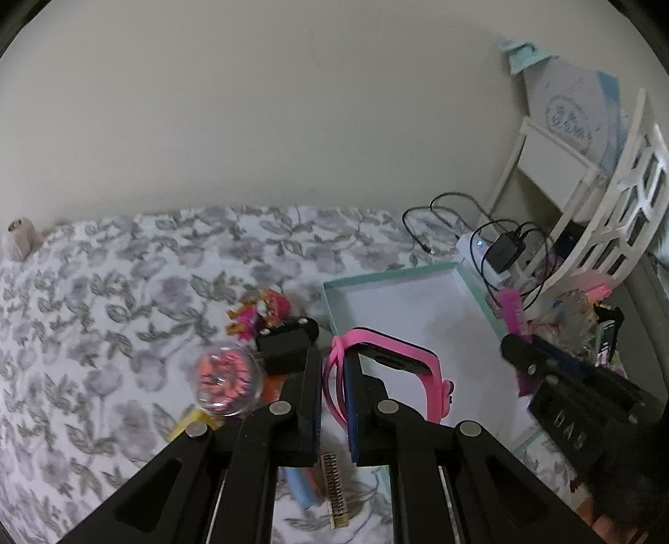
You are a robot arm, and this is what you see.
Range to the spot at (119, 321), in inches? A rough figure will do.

Its depth is about 11 in.

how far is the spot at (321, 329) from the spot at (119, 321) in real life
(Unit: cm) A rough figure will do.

Just about 29 cm.

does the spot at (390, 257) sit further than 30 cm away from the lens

Yes.

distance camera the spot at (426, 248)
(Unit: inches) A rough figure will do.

18 in.

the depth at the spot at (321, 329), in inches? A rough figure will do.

Roughly 13 in from the viewpoint.

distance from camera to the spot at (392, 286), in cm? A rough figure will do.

Close to 38 cm.

